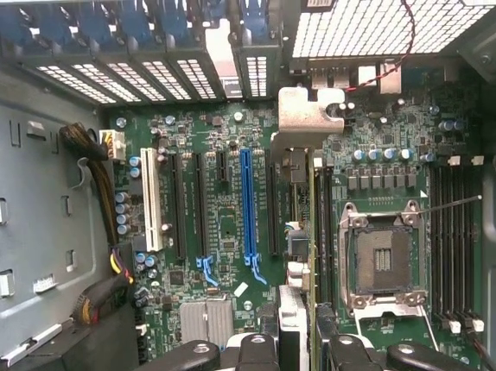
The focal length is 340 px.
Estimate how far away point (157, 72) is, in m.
0.212
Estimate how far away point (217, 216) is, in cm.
29.5
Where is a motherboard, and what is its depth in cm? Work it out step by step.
Location: (218, 220)
Edge pixels: (117, 213), (479, 218)
Span in the image = sqrt((479 - 117)^2 + (218 - 213)^2) = 362 px
Actual span ≈ 31.8 cm
Distance = focal length * actual span / span in the image = 340 * 31.8 / 362 = 29.9 cm
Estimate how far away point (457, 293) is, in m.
0.301
